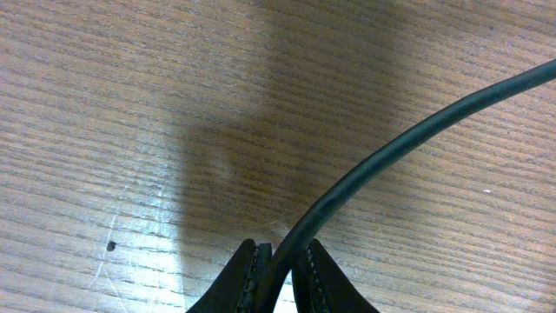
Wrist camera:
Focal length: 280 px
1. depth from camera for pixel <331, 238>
11.3cm
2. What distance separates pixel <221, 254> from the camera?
11.0cm
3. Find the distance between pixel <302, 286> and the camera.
6.2cm
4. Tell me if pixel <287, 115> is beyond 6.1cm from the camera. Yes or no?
yes
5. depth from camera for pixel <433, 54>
10.9cm
